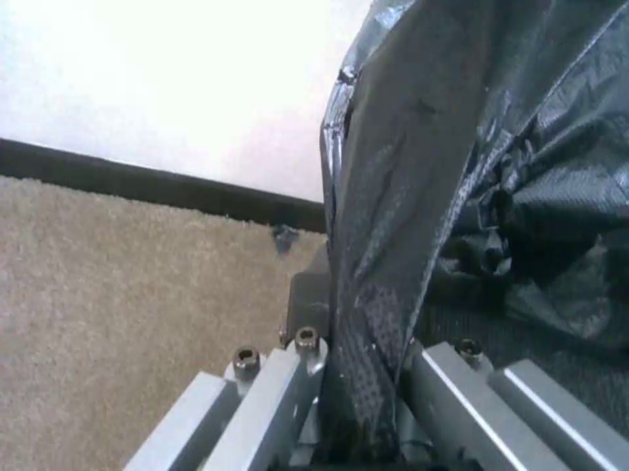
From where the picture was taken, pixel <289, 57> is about 36 cm away.
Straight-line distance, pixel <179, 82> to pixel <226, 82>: 5 cm.
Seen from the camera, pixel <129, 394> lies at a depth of 40 cm.
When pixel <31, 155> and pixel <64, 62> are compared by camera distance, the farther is pixel <31, 155>.
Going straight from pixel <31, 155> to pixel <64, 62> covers 16 cm.
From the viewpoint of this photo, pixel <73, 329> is 41 cm away.
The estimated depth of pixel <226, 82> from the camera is 37 cm.
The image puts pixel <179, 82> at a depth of 37 cm.
